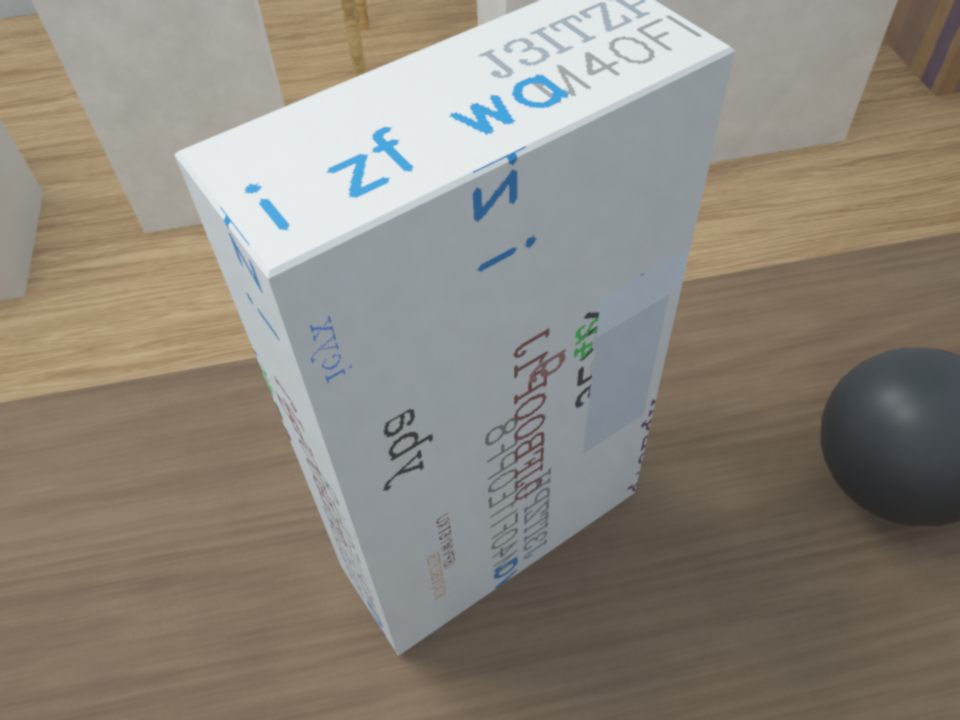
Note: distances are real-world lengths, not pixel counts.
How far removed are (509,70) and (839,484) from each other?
18.6 centimetres

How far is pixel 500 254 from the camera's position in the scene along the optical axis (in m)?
0.153

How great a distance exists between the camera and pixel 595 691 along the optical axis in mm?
250

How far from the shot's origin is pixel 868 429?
0.820 ft

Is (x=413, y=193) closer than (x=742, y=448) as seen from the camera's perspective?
Yes

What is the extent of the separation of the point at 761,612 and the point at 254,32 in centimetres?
137.6

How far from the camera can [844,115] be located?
1715 mm

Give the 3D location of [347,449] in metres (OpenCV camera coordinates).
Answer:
(-0.026, 0.018, 0.166)

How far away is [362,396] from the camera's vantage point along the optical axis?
157 millimetres

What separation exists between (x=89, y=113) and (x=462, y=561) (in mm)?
1468

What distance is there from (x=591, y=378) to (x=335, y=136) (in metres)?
0.095

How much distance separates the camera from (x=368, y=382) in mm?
155

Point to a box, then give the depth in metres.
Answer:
[470,285], 0.154 metres

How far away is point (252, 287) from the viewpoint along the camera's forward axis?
0.462 feet

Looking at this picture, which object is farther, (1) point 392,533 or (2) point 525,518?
(2) point 525,518

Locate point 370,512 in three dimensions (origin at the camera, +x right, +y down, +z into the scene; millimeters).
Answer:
(-25, 34, 188)

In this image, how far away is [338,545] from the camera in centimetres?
24.6

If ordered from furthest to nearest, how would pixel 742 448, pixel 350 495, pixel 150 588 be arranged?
pixel 742 448 → pixel 150 588 → pixel 350 495
